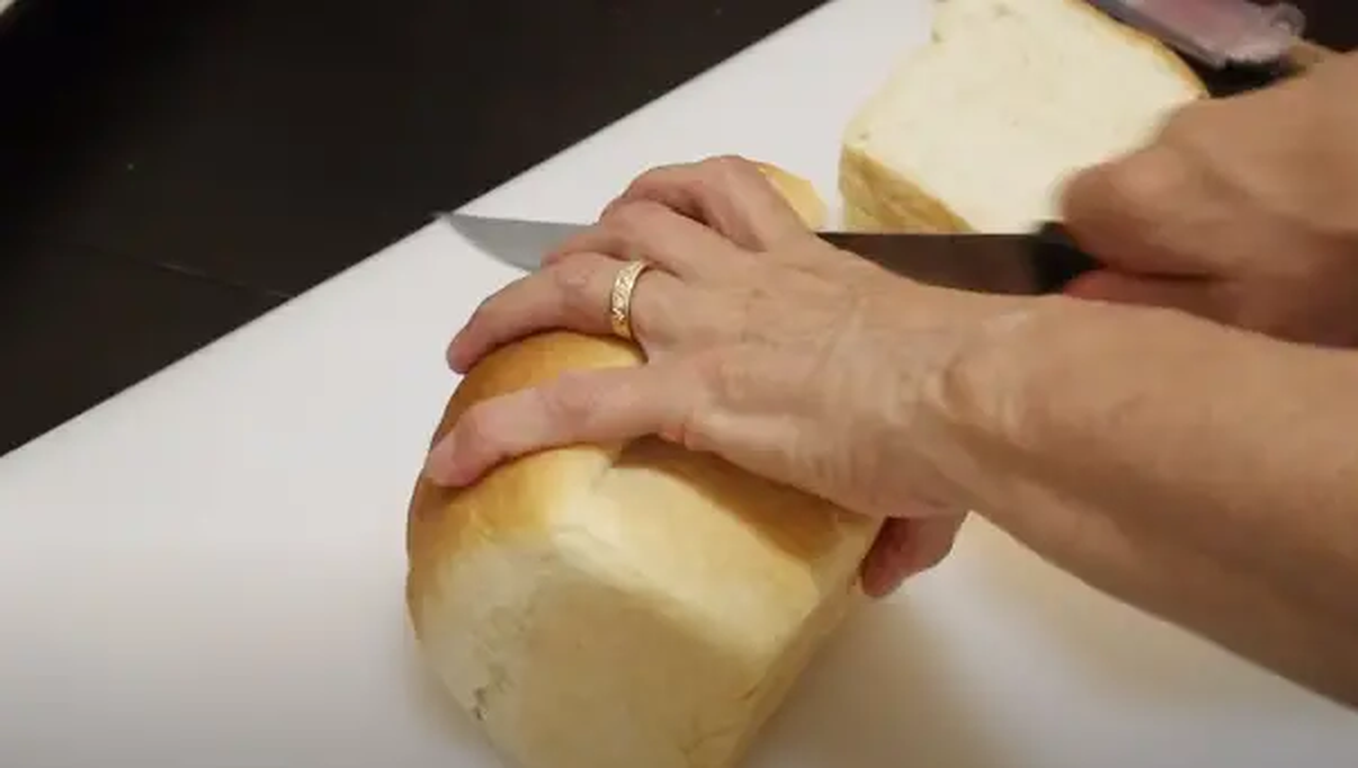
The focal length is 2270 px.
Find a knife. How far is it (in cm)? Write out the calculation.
Location: (886, 251)
Edges: (444, 219), (1097, 264)
Apparent span = √((1097 - 444)² + (264 - 219)²) = 655 px
Real span ≈ 21.0 cm
Distance from the camera = focal length · real span / apparent span = 2270 · 21.0 / 655 = 72.8 cm
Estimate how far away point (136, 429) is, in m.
0.780
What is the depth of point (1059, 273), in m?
0.725
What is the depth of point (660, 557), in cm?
64.7
